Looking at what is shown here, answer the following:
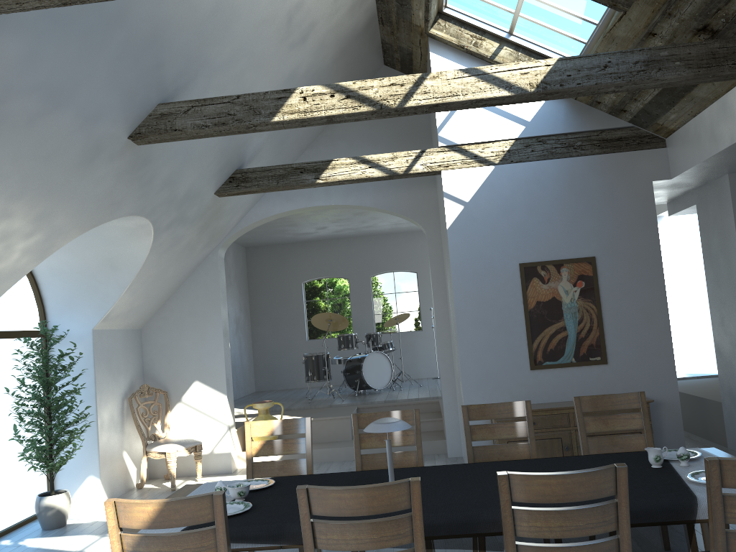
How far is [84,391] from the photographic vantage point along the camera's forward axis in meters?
6.63

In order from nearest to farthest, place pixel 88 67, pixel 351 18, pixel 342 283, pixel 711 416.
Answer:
pixel 88 67, pixel 351 18, pixel 711 416, pixel 342 283

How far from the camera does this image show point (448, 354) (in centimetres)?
753

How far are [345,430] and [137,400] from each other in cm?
260

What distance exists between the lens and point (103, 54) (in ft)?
12.5

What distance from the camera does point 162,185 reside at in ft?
18.3

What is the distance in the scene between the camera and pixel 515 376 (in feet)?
20.3

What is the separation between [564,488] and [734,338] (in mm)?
5043

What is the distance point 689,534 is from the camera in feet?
8.70

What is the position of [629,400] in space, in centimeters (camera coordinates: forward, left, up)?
(423, -173, -83)

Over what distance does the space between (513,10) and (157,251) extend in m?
4.18

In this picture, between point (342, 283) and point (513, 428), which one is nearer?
point (513, 428)

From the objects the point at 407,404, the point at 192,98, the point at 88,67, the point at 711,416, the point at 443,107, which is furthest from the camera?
the point at 407,404

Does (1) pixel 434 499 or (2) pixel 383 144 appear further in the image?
(2) pixel 383 144

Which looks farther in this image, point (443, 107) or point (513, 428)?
point (443, 107)

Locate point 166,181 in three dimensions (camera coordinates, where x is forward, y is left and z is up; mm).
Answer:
(5587, 1767, 828)

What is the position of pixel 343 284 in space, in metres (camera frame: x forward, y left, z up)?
(13.00, 0.49, -0.18)

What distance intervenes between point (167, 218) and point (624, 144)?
4.53 meters

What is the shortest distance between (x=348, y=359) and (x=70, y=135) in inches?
285

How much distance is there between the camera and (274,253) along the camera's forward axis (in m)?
13.0

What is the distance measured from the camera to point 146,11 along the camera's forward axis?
383cm

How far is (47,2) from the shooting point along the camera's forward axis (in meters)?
2.77

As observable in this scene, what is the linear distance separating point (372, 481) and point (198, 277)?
16.3 feet
